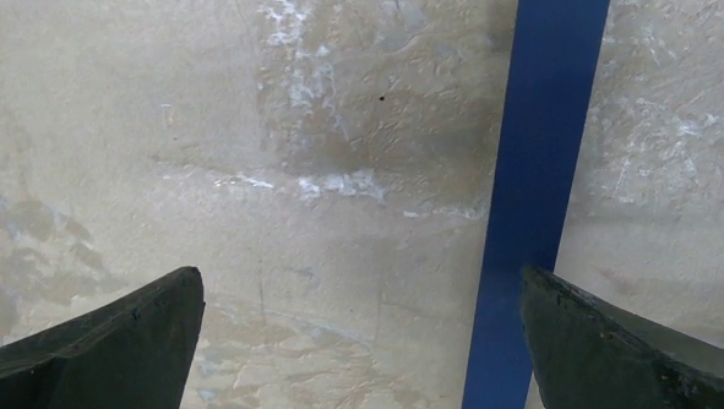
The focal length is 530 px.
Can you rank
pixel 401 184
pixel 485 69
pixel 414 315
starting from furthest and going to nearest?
1. pixel 414 315
2. pixel 401 184
3. pixel 485 69

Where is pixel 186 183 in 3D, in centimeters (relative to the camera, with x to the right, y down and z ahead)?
(-6.2, -0.8, 18.9)

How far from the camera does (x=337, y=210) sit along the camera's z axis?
181mm

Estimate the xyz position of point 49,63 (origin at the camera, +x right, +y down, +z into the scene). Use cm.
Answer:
(-10.6, -4.8, 17.9)

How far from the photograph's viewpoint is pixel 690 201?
15.5 cm

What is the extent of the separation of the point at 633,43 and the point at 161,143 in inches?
5.94

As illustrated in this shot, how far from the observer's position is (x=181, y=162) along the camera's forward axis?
0.19 metres

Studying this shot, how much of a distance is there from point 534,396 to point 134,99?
0.588ft

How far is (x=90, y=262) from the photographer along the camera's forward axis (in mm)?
217

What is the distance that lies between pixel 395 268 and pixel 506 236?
4.2 cm

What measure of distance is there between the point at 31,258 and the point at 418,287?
162 mm

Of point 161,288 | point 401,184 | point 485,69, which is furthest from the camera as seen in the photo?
point 401,184

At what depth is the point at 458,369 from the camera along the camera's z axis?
203 millimetres

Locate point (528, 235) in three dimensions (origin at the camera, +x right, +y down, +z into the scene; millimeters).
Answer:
(51, 9, 162)

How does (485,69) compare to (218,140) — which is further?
(218,140)

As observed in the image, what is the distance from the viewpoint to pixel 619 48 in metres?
0.14

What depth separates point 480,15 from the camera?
14.4cm

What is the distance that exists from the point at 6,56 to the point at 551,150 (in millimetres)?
182

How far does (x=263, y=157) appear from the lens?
0.18m

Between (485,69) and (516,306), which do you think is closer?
(485,69)

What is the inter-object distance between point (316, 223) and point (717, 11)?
0.13m

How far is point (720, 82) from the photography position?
0.457 ft
